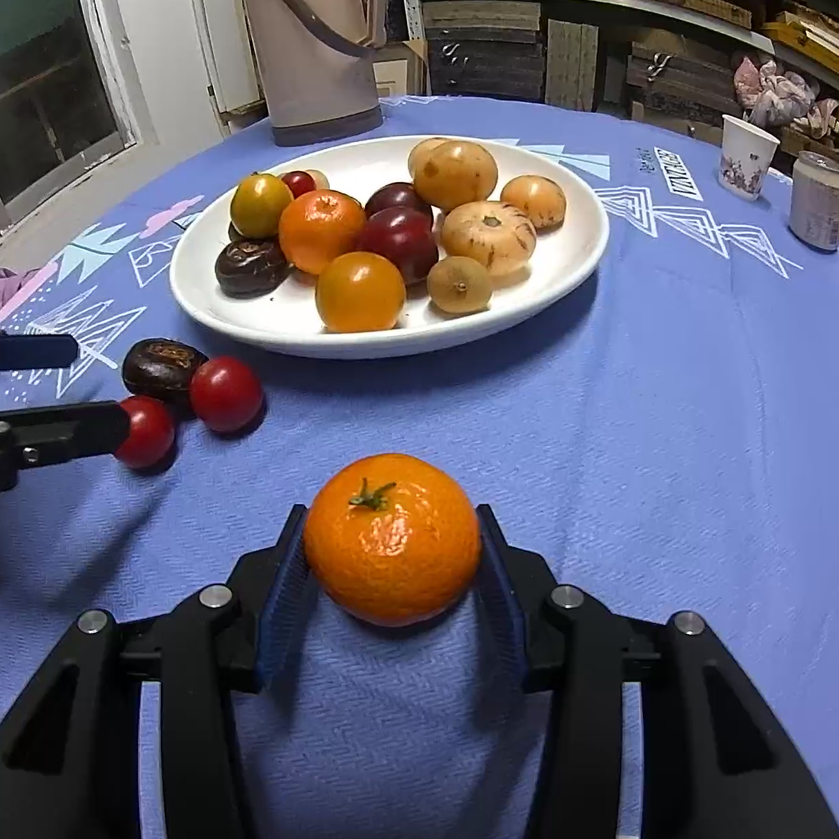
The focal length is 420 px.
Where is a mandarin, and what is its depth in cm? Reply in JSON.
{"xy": [390, 531], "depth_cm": 9.1}
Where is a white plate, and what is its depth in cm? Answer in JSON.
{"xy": [283, 319], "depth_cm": 20.5}
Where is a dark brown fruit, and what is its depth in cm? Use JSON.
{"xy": [160, 366], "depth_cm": 16.3}
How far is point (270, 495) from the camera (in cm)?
15.1
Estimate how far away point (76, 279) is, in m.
0.321
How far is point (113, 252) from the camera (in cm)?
34.0
